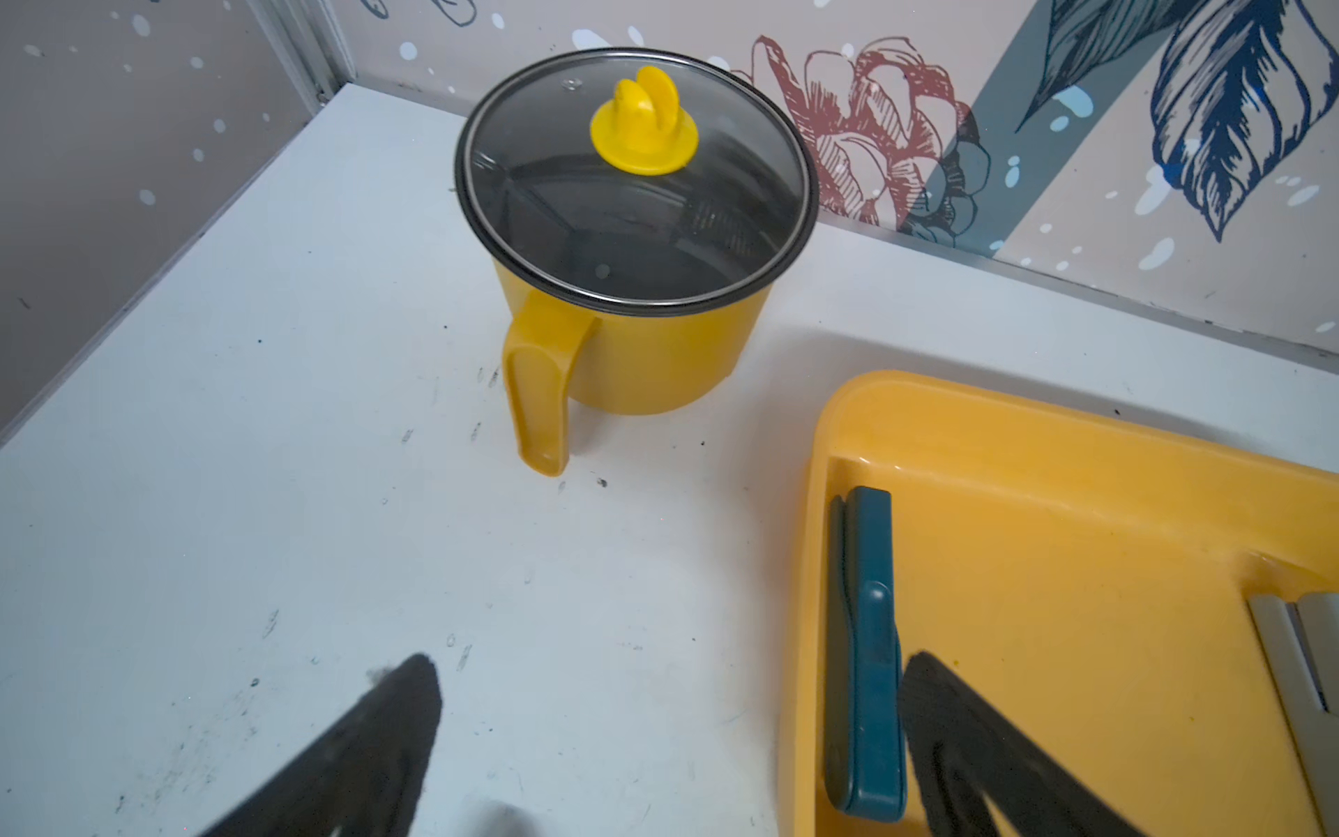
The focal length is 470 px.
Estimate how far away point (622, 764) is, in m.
0.226
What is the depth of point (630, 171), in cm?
20.6
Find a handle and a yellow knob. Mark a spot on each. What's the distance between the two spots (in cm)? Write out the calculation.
Handle: at (551, 329), depth: about 18.9 cm
Yellow knob: at (644, 132), depth: about 20.1 cm
Gap in the image plane: about 8.9 cm
Depth gap = 20.1 - 18.9 = 1.2 cm
Total distance = sqrt(gap in the image plane^2 + depth gap^2) = sqrt(8.9^2 + 1.2^2) = 9.0 cm
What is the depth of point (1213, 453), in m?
0.252
